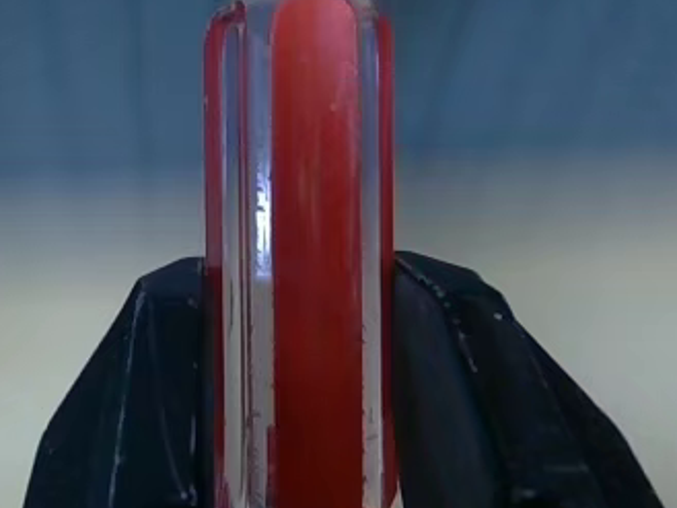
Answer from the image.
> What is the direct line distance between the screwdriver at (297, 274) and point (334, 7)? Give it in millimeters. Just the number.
32
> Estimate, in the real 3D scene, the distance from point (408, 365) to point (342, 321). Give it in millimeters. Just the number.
9
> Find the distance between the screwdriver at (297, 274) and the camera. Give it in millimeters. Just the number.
93
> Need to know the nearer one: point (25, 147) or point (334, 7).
point (334, 7)
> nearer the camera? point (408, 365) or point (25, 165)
point (408, 365)
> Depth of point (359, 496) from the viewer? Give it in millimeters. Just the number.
94
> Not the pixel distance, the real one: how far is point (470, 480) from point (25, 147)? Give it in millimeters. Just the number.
233
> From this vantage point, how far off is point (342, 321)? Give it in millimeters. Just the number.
93
